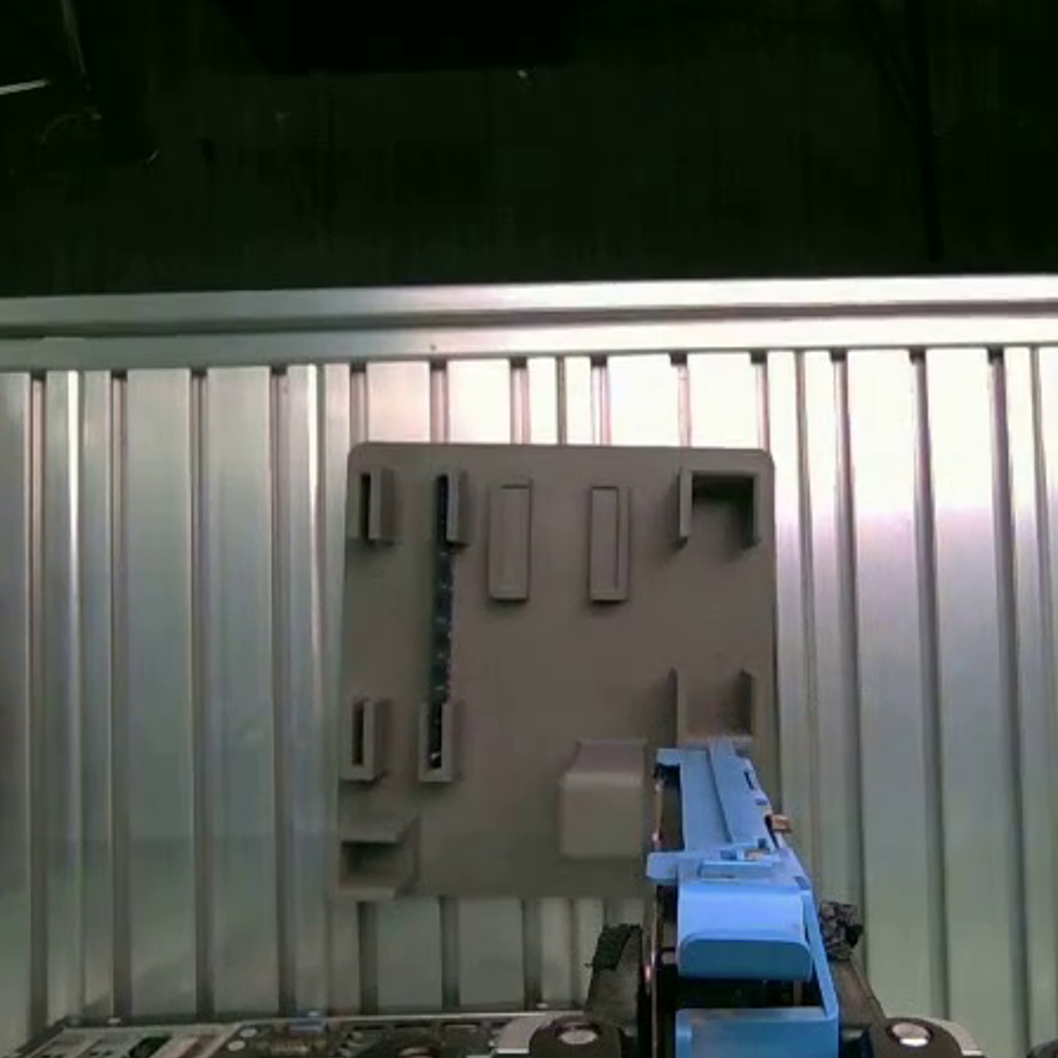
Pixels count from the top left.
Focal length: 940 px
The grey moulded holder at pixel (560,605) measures 8.0 inches across.
